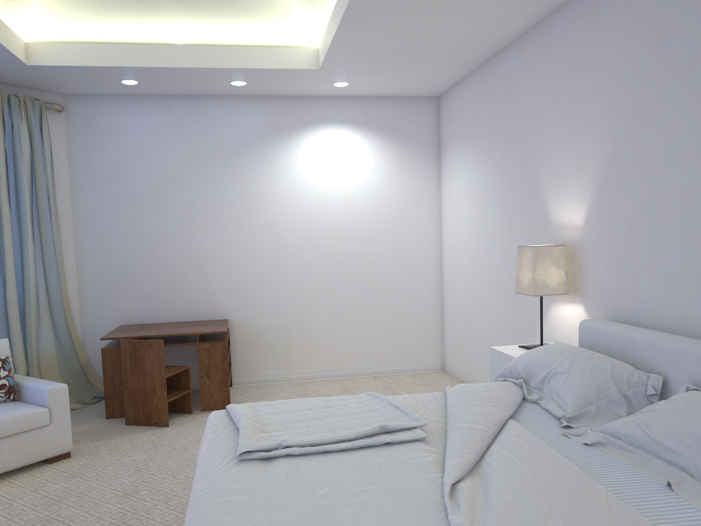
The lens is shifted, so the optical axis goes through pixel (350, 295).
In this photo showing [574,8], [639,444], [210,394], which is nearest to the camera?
[639,444]

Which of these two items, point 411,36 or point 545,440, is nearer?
point 545,440

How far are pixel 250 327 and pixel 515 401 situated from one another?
3191 mm

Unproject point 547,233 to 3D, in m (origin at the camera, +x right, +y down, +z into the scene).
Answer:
(1.18, -0.37, 3.64)

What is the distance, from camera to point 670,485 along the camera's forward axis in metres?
1.76

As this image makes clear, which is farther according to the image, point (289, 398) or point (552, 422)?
point (289, 398)

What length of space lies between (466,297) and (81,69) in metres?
3.36

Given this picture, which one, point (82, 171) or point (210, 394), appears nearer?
point (210, 394)

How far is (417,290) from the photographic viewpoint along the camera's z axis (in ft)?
18.3

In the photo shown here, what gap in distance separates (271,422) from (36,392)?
1987mm

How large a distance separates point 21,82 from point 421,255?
3488mm

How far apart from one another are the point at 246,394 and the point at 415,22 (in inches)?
122

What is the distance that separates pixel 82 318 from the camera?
5088 mm

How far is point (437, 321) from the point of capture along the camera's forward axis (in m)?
5.64

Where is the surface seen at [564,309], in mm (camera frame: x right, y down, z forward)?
(1230, 78, 3486)

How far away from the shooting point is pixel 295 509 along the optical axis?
1654 millimetres

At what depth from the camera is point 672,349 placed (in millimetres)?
2367

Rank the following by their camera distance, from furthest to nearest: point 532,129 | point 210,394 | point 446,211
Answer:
point 446,211 → point 210,394 → point 532,129

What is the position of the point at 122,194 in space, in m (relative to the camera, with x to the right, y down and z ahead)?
(-1.90, -0.84, 5.06)

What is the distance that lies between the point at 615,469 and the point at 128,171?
443 cm

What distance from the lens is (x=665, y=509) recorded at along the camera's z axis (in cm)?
162

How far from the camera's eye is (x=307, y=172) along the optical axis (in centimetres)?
531

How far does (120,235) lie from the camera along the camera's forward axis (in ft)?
16.7
